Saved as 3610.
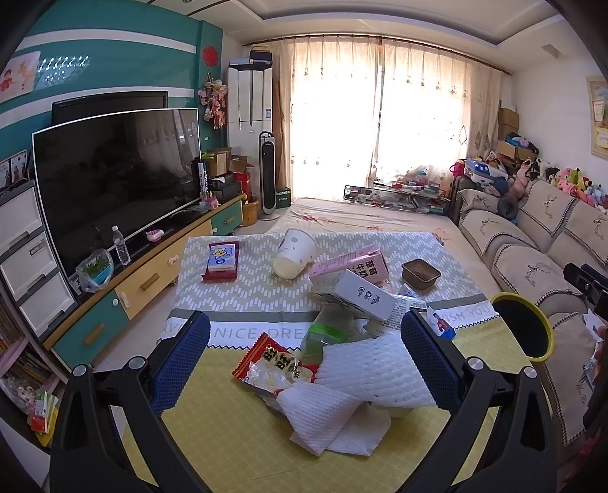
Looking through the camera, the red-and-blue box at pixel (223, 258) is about 17 in away.
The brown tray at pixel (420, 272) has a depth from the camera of 17 in.
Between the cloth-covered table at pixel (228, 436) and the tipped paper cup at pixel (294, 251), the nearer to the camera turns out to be the cloth-covered table.
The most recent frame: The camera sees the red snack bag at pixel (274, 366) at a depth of 10 in.
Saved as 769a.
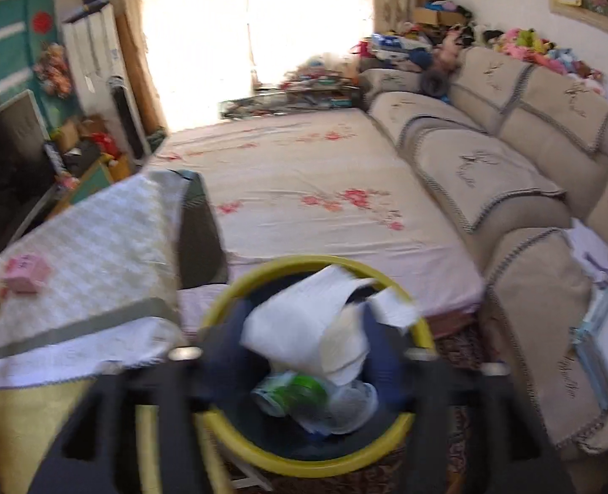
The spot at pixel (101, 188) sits 62 in from the camera.
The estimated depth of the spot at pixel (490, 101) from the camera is 43 in.
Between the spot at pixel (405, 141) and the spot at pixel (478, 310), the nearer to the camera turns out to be the spot at pixel (478, 310).
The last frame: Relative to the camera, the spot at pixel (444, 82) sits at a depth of 56 in.
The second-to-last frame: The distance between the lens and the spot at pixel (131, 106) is 42 in.
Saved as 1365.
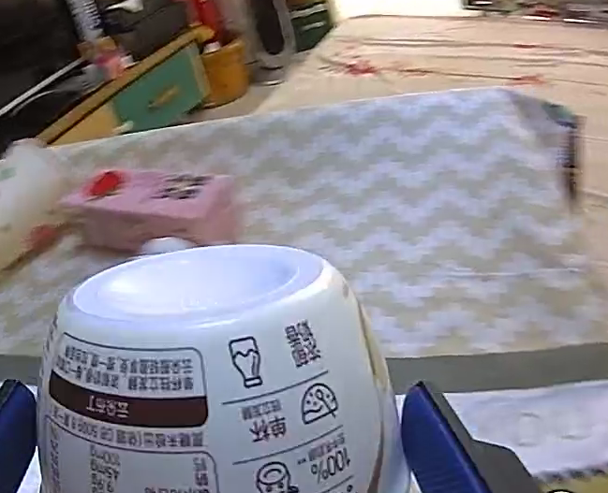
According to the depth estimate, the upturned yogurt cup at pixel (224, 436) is 4 in from the camera.
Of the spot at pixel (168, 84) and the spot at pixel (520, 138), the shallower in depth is the spot at pixel (520, 138).
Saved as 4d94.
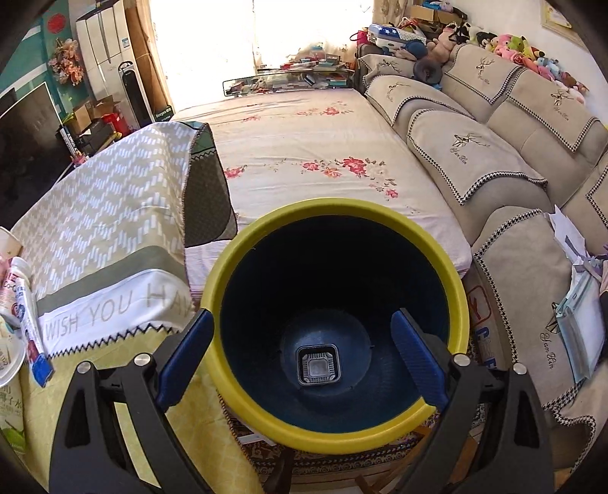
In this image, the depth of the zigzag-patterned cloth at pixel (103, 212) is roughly 8 in.
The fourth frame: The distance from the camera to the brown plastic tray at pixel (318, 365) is 14 in.
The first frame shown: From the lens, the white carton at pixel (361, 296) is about 10 in away.
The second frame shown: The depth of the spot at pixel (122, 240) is 10 in.
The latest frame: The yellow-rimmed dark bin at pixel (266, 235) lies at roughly 9 in from the camera.
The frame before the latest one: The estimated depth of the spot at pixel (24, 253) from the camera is 16 in.
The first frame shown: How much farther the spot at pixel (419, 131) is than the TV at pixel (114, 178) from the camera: 48 in.
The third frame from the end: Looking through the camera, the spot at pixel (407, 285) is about 31 in away.
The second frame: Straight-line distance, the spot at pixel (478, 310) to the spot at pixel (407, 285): 13 in.
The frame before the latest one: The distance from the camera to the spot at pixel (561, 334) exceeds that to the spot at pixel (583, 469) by 2 in.
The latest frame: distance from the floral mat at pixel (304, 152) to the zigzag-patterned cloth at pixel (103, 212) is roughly 42 in
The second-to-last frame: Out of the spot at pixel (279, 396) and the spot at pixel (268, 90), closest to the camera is the spot at pixel (279, 396).
